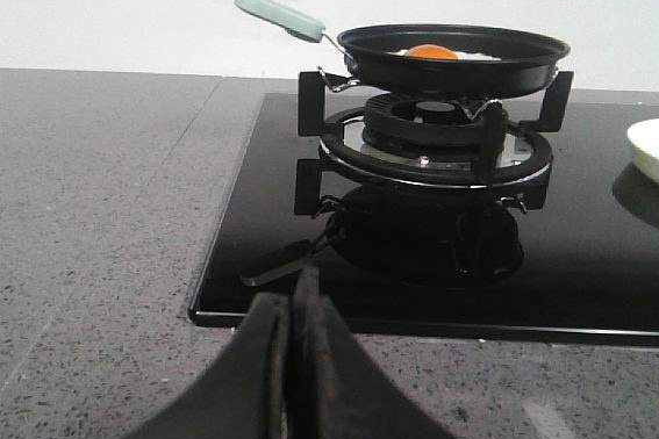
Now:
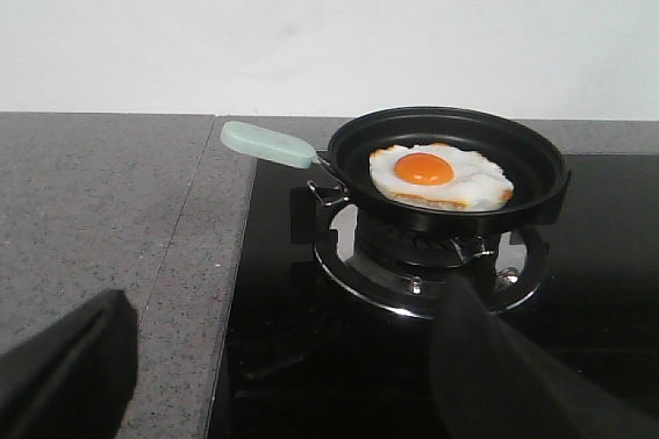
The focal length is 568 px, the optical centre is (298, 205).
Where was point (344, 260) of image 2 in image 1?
[351, 147]
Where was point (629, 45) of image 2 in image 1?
[620, 13]
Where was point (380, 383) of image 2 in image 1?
[389, 225]
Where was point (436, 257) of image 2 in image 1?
[443, 135]
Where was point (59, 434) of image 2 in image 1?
on the gripper
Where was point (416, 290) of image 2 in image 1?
[423, 165]
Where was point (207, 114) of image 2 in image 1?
[214, 75]
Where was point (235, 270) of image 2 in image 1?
[242, 160]
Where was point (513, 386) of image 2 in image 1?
on the gripper
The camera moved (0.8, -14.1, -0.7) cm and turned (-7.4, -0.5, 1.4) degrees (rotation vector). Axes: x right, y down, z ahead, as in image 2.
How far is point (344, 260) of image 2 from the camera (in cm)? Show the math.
Match in image 1: (351, 147)
Lens distortion: small
With the camera's turn undone = (351, 147) rotated by (7.4, 0.5, -1.4) degrees = (355, 70)
Parallax in y = 70 − 260 = -190 px
Pixels from centre = 70 − 205 = -135 px
Depth = (focal length × move down − pixels from centre × move ahead) ÷ parallax = (568 × (-14.1) − (-135) × (-0.7)) ÷ (-190) = (-8008.8 − 94.5) ÷ (-190) = -8103.3 ÷ (-190) = 42.6 cm
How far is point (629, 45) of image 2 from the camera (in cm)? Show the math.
Match in image 1: (620, 13)
Lens distortion: small
With the camera's turn undone = (620, 13) rotated by (7.4, 0.5, -1.4) degrees = (639, -83)
Parallax in y = -83 − 45 = -128 px
Pixels from centre = -83 − 205 = -288 px
Depth = (focal length × move down − pixels from centre × move ahead) ÷ parallax = (568 × (-14.1) − (-288) × (-0.7)) ÷ (-128) = (-8008.8 − 201.6) ÷ (-128) = -8210.4 ÷ (-128) = 64.1 cm
